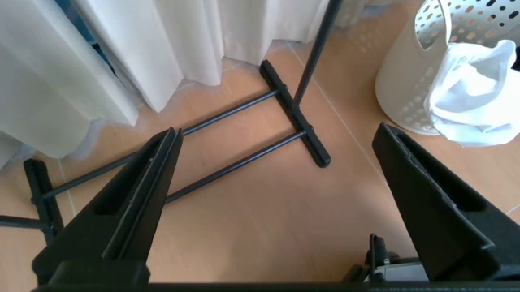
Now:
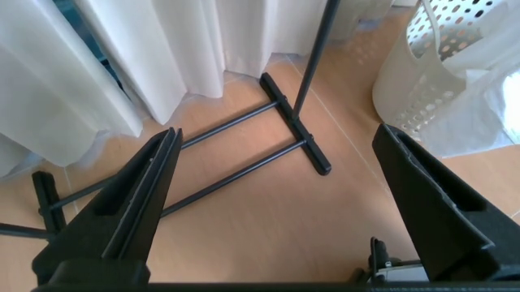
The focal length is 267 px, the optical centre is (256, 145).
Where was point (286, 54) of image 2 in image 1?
[287, 41]
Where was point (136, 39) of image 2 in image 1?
[130, 23]
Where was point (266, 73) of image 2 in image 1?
[266, 60]
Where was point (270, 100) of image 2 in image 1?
[270, 89]
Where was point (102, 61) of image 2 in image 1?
[93, 45]
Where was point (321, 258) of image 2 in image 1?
[318, 251]
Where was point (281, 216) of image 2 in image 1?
[279, 209]
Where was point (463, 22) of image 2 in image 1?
[473, 11]
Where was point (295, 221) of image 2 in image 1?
[293, 213]
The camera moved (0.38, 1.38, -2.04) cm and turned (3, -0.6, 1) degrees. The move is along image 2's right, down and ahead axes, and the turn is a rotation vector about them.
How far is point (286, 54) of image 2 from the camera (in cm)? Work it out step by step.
Match in image 1: (287, 41)
Lens distortion: small
Without the rotation = (287, 41) rotated by (-3, 0.6, -1) degrees = (288, 56)
Parallax in x = 288 - 286 = 2 px, too small to triangulate
Depth ≈ 99.5 cm
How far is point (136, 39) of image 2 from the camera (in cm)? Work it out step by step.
Match in image 1: (130, 23)
Lens distortion: small
Without the rotation = (130, 23) rotated by (-3, 0.6, -1) degrees = (134, 42)
Parallax in y = 42 - 39 = 3 px, too small to triangulate
Depth ≈ 56.7 cm
